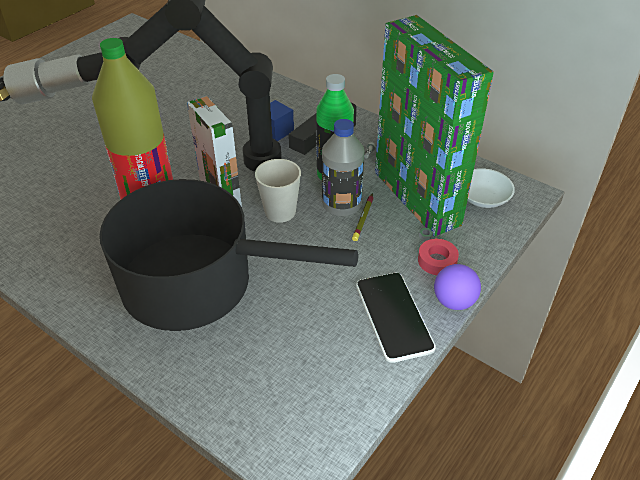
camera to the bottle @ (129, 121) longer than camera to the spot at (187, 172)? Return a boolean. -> False
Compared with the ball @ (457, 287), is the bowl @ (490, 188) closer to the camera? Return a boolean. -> False
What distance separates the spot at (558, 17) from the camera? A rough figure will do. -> The camera is separated from the spot at (558, 17) by 121 cm.
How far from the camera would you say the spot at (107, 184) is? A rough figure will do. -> By my estimate, the spot at (107, 184) is 117 cm from the camera.
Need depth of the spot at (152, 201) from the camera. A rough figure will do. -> The camera sees the spot at (152, 201) at a depth of 101 cm.
